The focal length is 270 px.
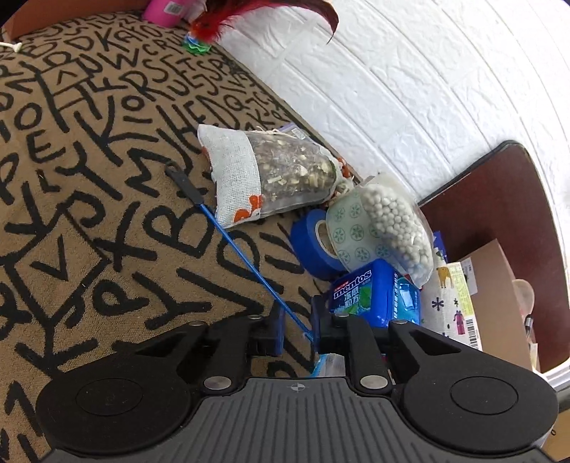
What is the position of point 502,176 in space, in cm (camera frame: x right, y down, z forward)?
(32.5, -10.2, 31.6)

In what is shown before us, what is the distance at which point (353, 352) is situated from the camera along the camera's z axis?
75 millimetres

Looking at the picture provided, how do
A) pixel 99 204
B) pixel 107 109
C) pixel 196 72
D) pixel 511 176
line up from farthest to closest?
pixel 511 176 > pixel 196 72 > pixel 107 109 > pixel 99 204

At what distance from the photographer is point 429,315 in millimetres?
215

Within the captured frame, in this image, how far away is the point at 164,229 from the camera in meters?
0.14

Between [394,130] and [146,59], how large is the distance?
34.2 cm

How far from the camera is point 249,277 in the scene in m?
0.17

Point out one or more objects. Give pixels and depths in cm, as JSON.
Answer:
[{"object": "thin blue handle", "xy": [244, 258], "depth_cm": 16.9}, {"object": "bead bag", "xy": [395, 224], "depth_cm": 15.5}, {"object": "feather toy", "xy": [228, 21], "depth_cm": 24.9}, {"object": "herb sachet", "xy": [270, 175], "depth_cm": 17.4}]

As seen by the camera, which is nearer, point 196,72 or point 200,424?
point 200,424

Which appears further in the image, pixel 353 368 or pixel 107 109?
pixel 107 109

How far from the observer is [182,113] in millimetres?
200

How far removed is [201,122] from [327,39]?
235 millimetres

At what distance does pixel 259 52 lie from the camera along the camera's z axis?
1.074 feet

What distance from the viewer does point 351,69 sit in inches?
12.38

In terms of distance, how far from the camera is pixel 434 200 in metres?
0.39

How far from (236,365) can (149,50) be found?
321 millimetres

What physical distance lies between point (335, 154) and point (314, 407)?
0.35 m

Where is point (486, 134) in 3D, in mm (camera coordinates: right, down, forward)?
(289, -163, 301)
